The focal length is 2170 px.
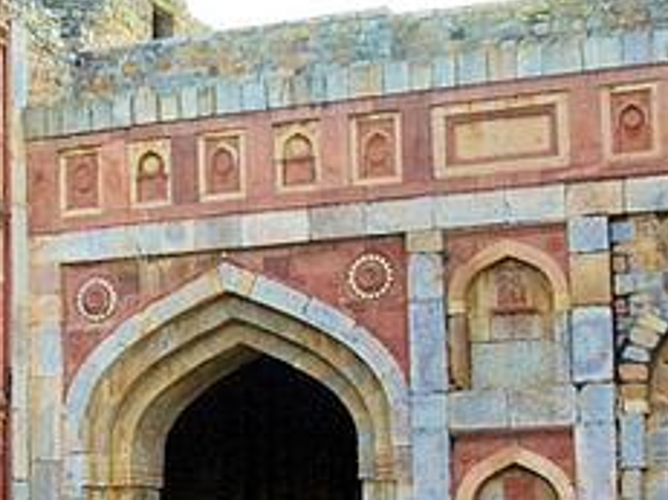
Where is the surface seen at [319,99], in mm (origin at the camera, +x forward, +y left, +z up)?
(14587, 97, 1009)

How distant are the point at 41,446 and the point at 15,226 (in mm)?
1571

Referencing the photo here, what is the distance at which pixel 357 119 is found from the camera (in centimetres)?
1449

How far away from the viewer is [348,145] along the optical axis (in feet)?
47.6

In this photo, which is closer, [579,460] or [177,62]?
[579,460]

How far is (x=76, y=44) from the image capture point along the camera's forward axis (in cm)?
1748

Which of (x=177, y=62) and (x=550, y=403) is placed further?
(x=177, y=62)

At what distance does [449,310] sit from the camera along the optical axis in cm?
1413

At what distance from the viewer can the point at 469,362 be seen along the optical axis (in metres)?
14.1

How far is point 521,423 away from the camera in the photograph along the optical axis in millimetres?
13851

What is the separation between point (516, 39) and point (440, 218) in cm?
174

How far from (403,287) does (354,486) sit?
446 centimetres

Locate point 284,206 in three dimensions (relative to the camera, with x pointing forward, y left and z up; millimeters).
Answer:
(14566, 330, 291)

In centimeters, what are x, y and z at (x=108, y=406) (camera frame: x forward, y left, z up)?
(1507, 157, -109)

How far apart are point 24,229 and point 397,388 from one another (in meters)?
3.02

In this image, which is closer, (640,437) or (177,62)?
(640,437)

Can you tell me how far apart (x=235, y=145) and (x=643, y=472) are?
3504 mm

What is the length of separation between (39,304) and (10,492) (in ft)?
4.36

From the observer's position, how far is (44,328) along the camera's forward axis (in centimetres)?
1519

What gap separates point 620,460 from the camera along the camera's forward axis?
44.6 ft

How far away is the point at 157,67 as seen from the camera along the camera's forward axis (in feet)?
53.6
